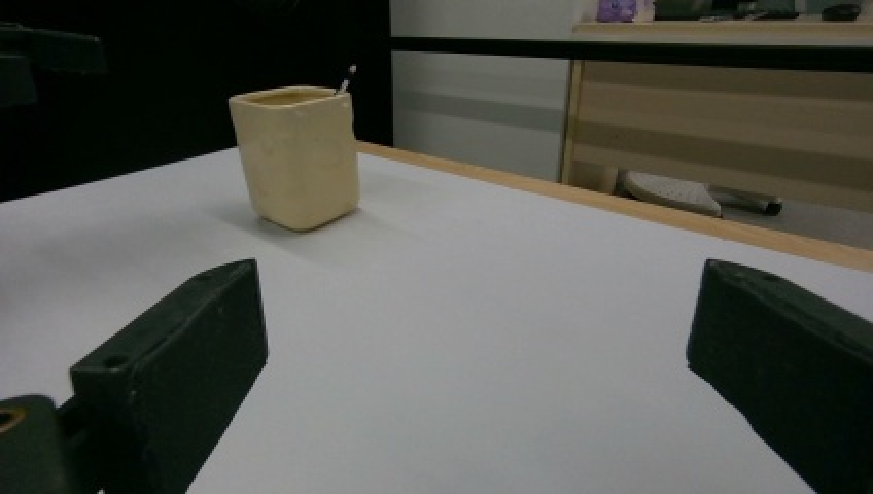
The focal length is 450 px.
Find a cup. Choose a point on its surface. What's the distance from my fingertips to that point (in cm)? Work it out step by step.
Where the fingertips would meet: pixel (470, 281), depth ≈ 11.2 cm
Cup: pixel (297, 155), depth ≈ 35.8 cm
Ahead = object depth − fingertip depth = 35.8 − 11.2 = 24.6 cm
Right of the fingertips ≈ -11.9 cm
Down from the fingertips ≈ -8.3 cm
Distance = √(ahead² + right² + down²) = √(24.6² + (-11.9)² + (-8.3)²) = 28.6 cm
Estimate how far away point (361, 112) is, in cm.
145.9
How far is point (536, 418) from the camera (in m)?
0.212
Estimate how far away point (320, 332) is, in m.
0.272
